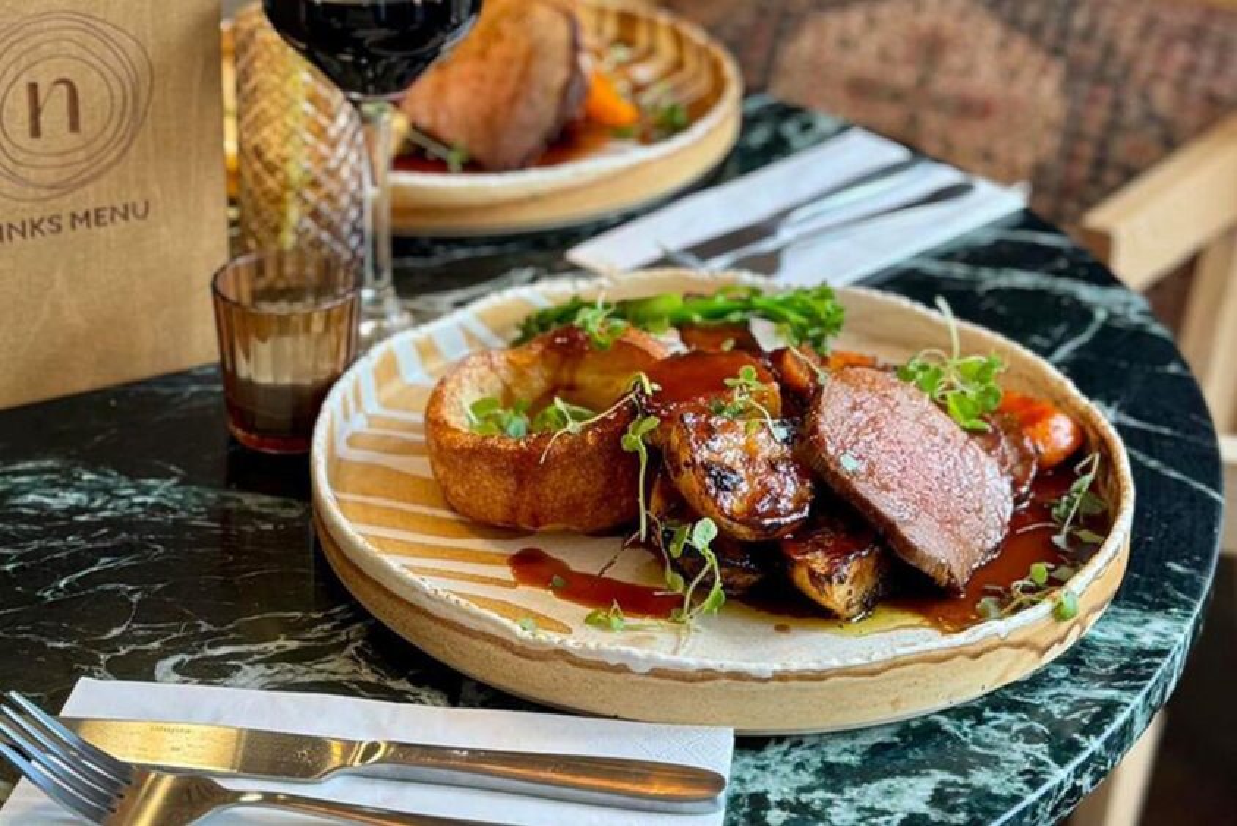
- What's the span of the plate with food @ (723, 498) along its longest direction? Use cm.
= 26.9
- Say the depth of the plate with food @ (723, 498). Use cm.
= 87.1
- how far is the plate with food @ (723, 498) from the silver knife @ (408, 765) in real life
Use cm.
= 13.2
